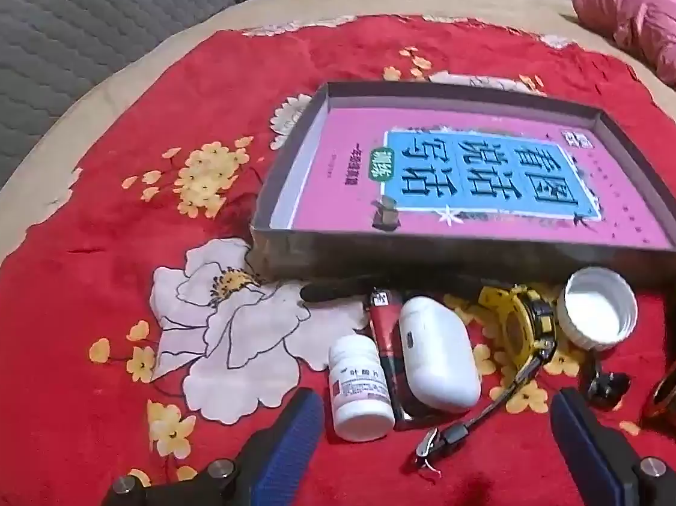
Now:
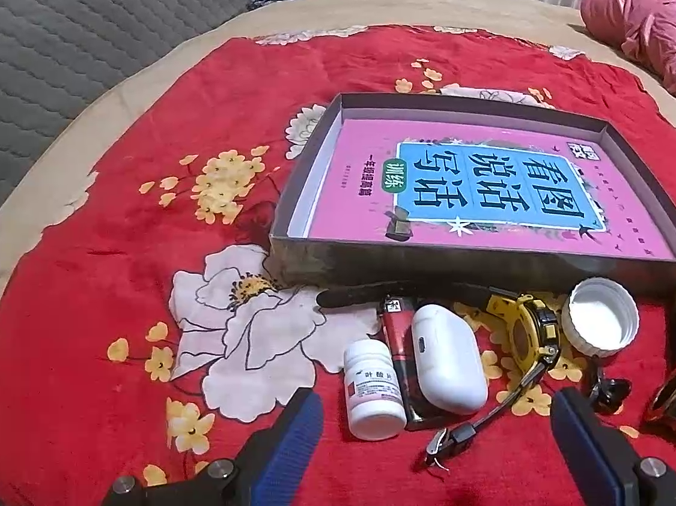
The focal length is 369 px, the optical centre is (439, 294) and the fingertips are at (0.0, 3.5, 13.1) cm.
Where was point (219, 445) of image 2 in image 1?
[200, 449]
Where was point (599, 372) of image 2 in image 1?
[597, 366]
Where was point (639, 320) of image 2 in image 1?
[637, 311]
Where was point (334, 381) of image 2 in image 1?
[320, 379]
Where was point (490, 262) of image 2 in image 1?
[482, 252]
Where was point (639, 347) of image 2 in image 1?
[637, 339]
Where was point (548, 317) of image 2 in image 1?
[543, 309]
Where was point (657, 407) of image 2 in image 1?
[657, 402]
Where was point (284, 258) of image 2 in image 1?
[266, 251]
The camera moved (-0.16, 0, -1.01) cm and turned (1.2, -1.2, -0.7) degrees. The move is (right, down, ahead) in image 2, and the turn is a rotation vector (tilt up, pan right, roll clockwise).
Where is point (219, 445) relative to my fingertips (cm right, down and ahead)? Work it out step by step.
Same point in image 1: (200, 449)
Lens distortion: too large to triangulate
Estimated depth ~ 14.9 cm
Right of the camera ~ -10.9 cm
Down from the camera ~ 7.5 cm
Offset = (right, down, depth) - fingertips = (-10.9, 7.5, 14.9) - (0.0, 3.5, 13.1) = (-10.9, 4.0, 1.8) cm
Would the fingertips close on that exact spot? no
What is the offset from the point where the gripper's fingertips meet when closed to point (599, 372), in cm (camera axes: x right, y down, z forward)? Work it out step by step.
Same point in image 1: (597, 366)
Lens distortion: too large to triangulate
Estimated depth ~ 19.3 cm
Right of the camera ~ 9.1 cm
Down from the camera ~ 4.4 cm
Offset = (right, down, depth) - fingertips = (9.1, 4.4, 19.3) - (0.0, 3.5, 13.1) = (9.1, 0.9, 6.2) cm
Would the fingertips close on that exact spot? no
